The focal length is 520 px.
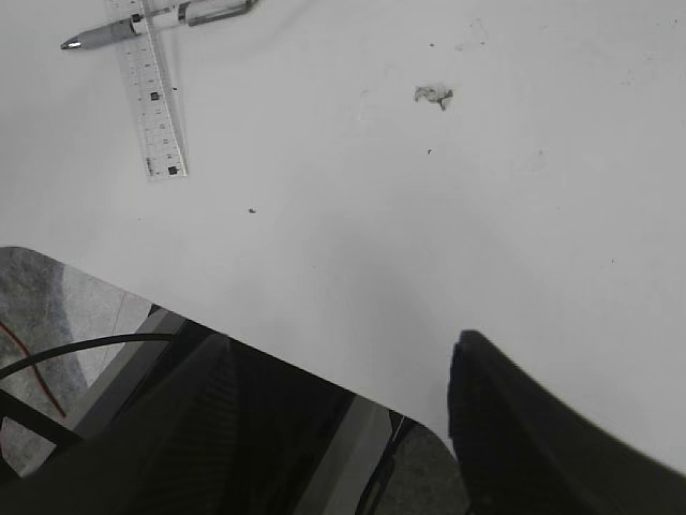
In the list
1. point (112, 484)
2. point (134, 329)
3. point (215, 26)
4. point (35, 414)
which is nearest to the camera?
point (112, 484)

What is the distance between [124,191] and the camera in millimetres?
369

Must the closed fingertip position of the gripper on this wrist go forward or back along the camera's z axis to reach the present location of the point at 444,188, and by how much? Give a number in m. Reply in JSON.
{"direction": "forward", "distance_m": 0.217}

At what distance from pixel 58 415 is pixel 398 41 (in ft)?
4.138

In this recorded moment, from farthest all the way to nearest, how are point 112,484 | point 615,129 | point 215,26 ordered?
point 215,26 > point 615,129 > point 112,484

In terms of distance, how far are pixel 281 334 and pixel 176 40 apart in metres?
0.210

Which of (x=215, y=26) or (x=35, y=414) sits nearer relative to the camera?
(x=215, y=26)

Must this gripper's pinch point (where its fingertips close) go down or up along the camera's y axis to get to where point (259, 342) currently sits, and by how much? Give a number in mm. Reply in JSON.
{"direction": "down", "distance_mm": 48}

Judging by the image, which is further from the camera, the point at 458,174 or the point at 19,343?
the point at 19,343

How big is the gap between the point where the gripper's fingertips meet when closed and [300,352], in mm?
248

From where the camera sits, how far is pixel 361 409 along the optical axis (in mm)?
882

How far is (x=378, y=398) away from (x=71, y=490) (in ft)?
1.006

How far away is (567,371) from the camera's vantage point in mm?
337

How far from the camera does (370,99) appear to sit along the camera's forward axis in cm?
34.0

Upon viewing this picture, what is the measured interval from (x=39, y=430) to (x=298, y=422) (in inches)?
12.44

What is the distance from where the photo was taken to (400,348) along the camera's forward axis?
1.151 feet

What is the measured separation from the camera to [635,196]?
323mm

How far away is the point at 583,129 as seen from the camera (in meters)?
0.324

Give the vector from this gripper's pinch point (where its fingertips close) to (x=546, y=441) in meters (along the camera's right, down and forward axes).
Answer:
(0.030, 0.003, -0.046)

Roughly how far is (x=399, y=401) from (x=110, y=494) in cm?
30.8

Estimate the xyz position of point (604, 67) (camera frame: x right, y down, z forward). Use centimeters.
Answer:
(15.6, -10.2, 31.9)

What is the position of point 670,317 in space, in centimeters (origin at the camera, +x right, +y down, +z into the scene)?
(20.0, 4.9, 32.5)

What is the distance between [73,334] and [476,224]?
1.139 metres

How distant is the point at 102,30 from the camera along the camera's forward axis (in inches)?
13.88

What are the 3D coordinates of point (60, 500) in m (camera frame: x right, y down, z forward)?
(-0.034, 0.031, 0.062)

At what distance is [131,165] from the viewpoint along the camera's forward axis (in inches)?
14.45

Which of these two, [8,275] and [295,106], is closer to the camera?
[295,106]
